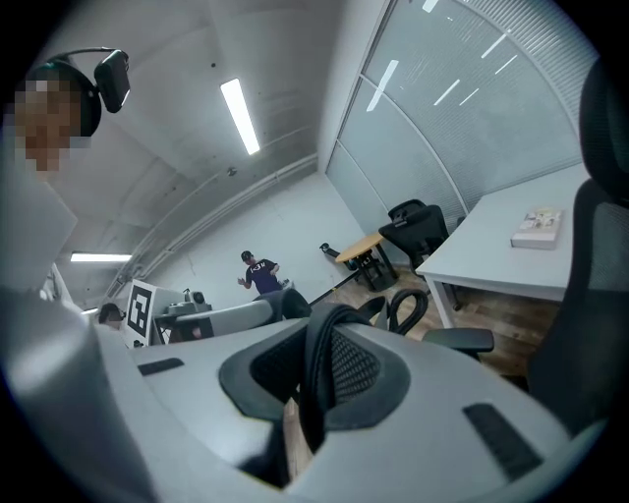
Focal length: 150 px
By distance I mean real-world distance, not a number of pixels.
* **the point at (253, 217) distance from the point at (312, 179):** 1.6 m
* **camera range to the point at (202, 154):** 2.1 m
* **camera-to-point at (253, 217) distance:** 3.1 m
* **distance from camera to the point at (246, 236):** 3.1 m
